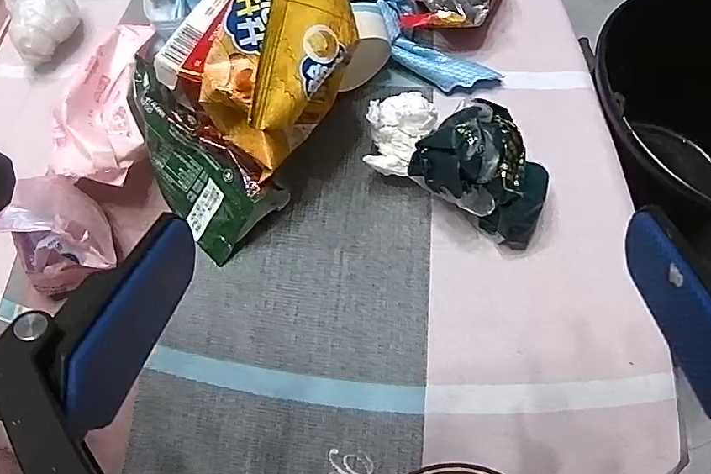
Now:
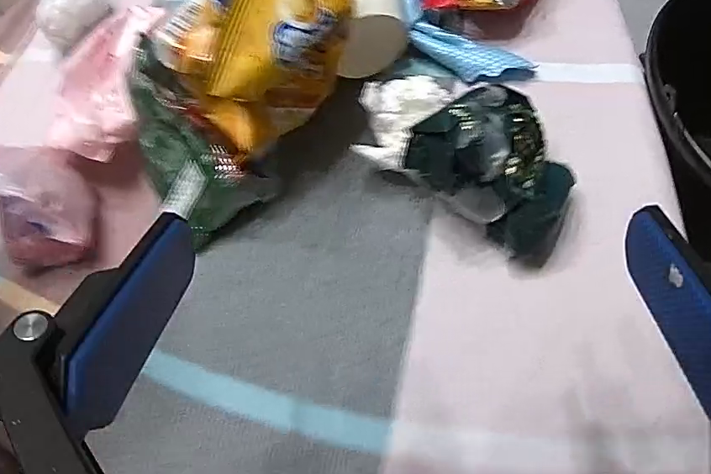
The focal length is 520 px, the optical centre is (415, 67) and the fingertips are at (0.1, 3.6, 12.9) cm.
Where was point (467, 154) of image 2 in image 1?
[470, 165]
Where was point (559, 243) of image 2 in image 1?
[540, 229]
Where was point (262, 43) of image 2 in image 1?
[293, 79]
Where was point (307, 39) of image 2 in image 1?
[326, 71]
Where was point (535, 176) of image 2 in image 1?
[520, 177]
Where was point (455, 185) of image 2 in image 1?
[462, 190]
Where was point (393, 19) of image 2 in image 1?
[382, 40]
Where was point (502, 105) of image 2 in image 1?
[491, 120]
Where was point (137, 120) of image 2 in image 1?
[148, 143]
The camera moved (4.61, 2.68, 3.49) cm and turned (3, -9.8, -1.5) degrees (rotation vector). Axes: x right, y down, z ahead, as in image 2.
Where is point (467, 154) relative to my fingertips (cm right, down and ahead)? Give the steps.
In image 1: (470, 165)
Lens distortion: small
Corrected for the turn = (470, 165) rotated by (-3, 9.8, 1.5) degrees = (561, 200)
Disparity in x = 561 - 467 = 94 px
Pixels from centre = 561 - 415 = 146 px
Depth = (focal length × move right - pixels from centre × move ahead) / disparity = (520 × 4.61 - 146 × 3.49) / 94 = (2397.2 - 509.54) / 94 = 1887.66 / 94 = 20.1 cm
Right of the camera = (x - centre x) × depth / focal length = (467 - 415) × 20.1 / 520 = 2.0 cm
Down from the camera = (y - centre y) × depth / focal length = (154 - 67) × 20.1 / 520 = 3.4 cm
From the fingertips = (right, down, depth) - fingertips = (2.0, 3.4, 20.1) - (0.1, 3.6, 12.9) = (1.9, -0.2, 7.2) cm
If I closed now, would that point be between the fingertips? no
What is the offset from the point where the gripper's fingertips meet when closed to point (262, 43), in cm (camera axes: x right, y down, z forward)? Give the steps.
In image 1: (293, 79)
Lens distortion: small
Corrected for the turn = (293, 79) rotated by (-3, 9.8, 1.5) degrees = (383, 104)
Disparity in x = 383 - 262 = 121 px
Pixels from centre = 383 - 415 = -32 px
Depth = (focal length × move right - pixels from centre × move ahead) / disparity = (520 × 4.61 - (-32) × 3.49) / 121 = (2397.2 - (-111.68)) / 121 = 2508.88 / 121 = 20.7 cm
Right of the camera ≈ -6.3 cm
Down from the camera ≈ -1.0 cm
From the fingertips = (right, down, depth) - fingertips = (-6.3, -1.0, 20.7) - (0.1, 3.6, 12.9) = (-6.4, -4.6, 7.8) cm
If I closed now, would that point be between the fingertips? no
